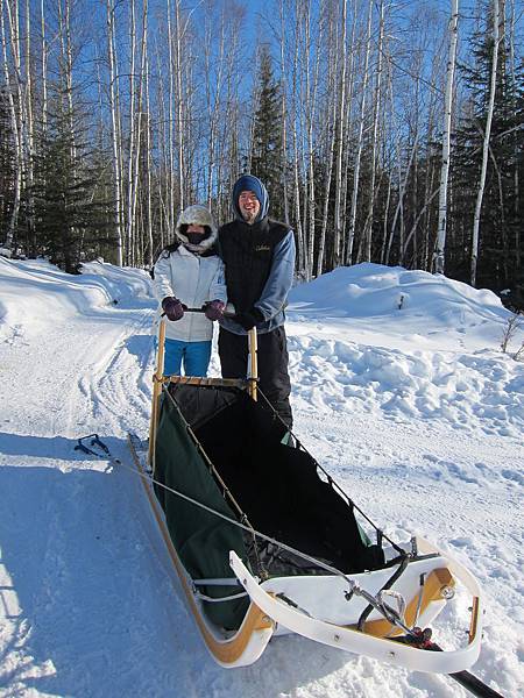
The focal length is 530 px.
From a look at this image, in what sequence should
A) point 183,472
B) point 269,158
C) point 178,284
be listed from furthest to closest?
point 269,158 > point 178,284 > point 183,472

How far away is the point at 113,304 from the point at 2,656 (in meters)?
10.6

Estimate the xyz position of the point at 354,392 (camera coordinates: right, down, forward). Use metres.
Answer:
(0.91, 0.43, 5.20)

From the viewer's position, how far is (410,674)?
6.04ft

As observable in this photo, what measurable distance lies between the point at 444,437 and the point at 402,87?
19763 mm

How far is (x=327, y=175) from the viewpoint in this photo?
54.9 feet

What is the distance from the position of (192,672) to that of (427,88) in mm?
22151

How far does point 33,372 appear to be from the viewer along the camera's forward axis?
535 centimetres

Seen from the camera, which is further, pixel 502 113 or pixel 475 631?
pixel 502 113

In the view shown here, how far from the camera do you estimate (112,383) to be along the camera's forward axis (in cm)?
514

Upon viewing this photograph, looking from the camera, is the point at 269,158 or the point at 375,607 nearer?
the point at 375,607

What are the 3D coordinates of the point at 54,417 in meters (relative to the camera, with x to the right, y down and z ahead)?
(-1.64, 0.54, 4.16)

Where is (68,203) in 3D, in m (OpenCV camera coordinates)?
(-5.38, -4.06, 14.67)

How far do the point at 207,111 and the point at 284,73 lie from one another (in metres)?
5.82

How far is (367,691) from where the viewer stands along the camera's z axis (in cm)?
176

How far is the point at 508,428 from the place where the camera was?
175 inches

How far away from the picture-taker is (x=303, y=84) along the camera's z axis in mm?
16766

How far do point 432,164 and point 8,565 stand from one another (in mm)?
22715

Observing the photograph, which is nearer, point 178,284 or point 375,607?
point 375,607

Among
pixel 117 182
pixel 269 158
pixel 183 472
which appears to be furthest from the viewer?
pixel 269 158

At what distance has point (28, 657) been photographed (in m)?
1.87

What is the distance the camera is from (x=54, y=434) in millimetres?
3814

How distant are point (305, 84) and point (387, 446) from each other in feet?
51.1
